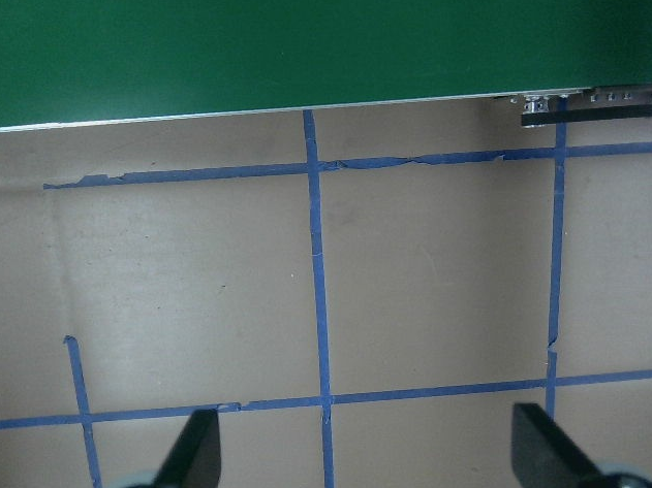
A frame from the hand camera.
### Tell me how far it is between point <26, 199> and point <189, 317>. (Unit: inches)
7.3 inches

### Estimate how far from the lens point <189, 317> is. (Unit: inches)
It's roughly 18.8 inches from the lens.

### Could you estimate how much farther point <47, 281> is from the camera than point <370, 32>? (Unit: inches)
Point <47, 281> sits 3.9 inches further back.

